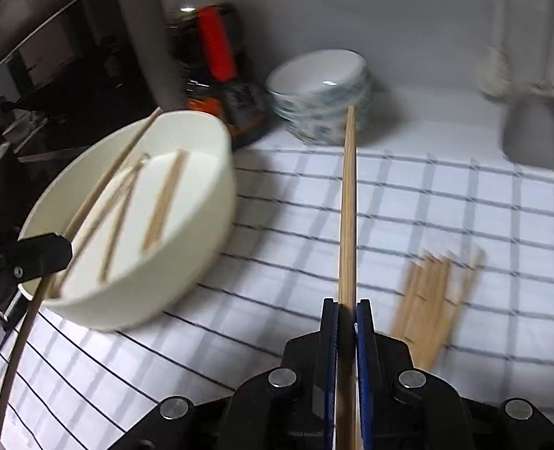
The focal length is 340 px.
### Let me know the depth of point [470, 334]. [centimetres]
Depth: 21.5 centimetres.

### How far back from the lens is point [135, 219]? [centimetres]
About 37.7 centimetres from the camera.

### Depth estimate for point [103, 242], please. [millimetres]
Estimated at 366 millimetres.

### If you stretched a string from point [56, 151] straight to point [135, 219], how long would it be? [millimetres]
My estimate is 562 millimetres.

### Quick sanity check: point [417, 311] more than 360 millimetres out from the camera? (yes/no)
No

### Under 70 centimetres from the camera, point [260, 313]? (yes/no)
Yes

